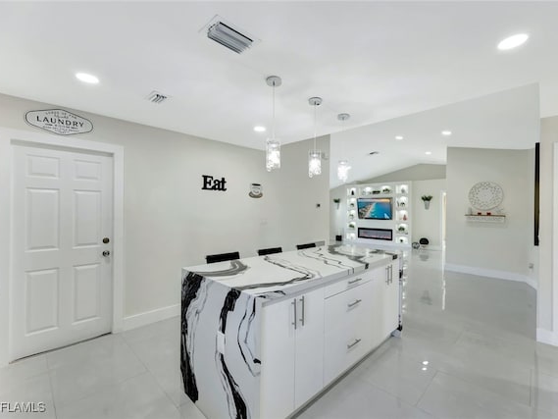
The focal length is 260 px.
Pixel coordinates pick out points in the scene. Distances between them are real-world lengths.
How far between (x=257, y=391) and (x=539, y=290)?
3253 millimetres

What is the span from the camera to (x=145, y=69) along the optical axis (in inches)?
79.4

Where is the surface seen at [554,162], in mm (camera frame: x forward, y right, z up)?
(2597, 2906, 495)

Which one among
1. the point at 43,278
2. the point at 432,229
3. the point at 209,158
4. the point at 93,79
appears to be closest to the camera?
the point at 93,79

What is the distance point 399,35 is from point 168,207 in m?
3.11

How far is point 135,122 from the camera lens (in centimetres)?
321

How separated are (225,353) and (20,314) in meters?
2.34

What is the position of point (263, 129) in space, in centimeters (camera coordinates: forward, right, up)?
(342, -19, 105)

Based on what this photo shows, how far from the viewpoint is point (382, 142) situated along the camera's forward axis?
20.8 feet

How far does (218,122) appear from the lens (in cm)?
317

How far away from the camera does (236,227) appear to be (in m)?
4.26

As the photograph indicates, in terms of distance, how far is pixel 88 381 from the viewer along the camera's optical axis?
223 centimetres

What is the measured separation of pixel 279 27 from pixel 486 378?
3.08m

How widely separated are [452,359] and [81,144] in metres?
4.30

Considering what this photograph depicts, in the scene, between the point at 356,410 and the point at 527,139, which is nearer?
the point at 356,410

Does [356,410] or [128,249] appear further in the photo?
[128,249]

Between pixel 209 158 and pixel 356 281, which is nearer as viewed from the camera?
pixel 356 281

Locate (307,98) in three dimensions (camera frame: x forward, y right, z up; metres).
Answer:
(2.47, 0.28, 1.06)

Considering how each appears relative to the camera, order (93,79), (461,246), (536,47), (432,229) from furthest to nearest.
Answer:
(432,229) → (461,246) → (93,79) → (536,47)

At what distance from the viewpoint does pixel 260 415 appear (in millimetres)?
1456

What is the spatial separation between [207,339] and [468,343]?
8.81 feet

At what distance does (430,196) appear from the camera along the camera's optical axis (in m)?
9.21

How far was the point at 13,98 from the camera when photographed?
8.32 ft
